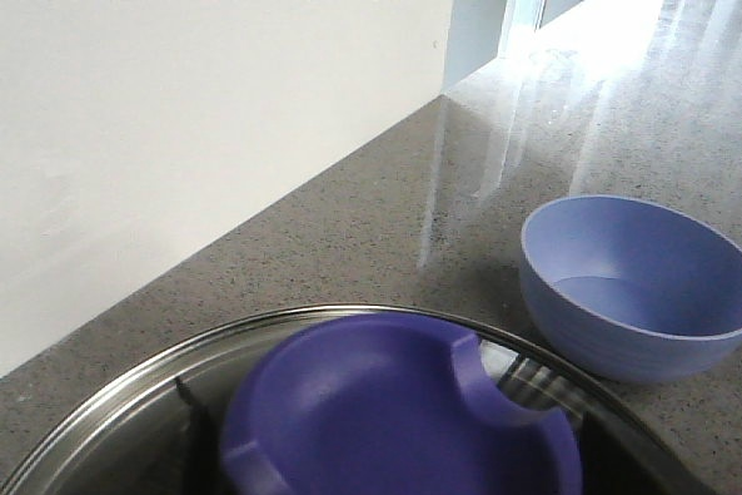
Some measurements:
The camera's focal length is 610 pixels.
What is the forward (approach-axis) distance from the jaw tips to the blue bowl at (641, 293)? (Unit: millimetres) 318 mm.
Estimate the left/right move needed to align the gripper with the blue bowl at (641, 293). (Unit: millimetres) 180 mm to the right.
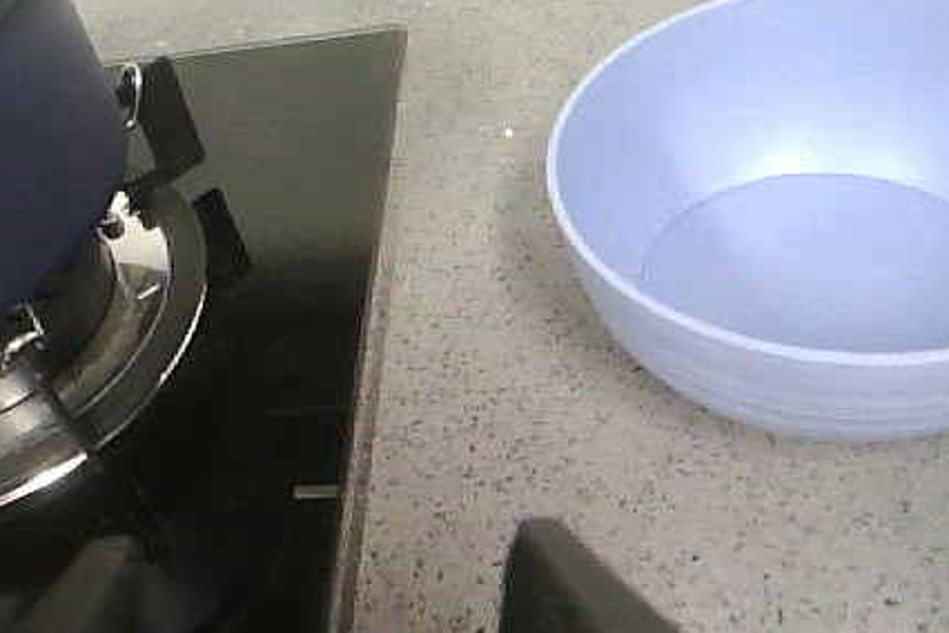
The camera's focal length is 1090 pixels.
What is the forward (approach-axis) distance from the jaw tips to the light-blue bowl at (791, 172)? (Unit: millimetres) 251 mm.
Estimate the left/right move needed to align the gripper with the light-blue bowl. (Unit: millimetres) 155 mm to the right.
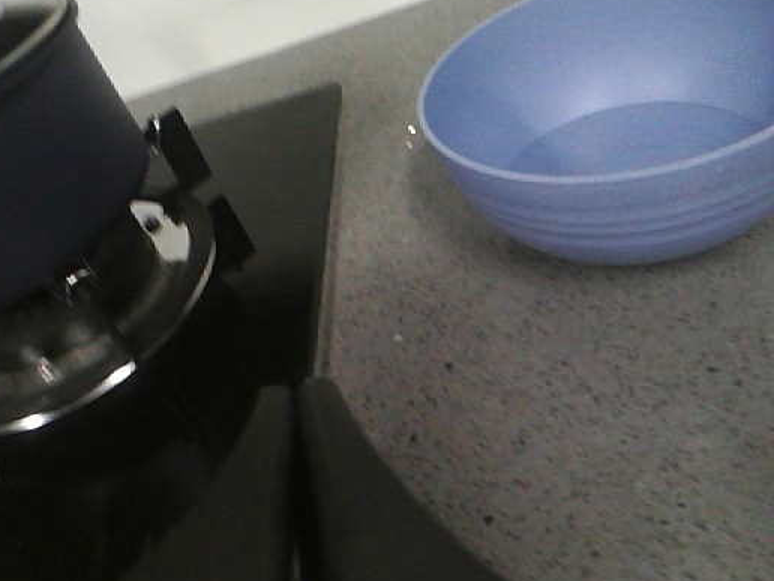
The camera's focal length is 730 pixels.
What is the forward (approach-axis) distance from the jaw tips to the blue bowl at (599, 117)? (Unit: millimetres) 242 mm.
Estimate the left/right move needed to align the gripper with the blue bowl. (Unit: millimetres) 143 mm to the right.
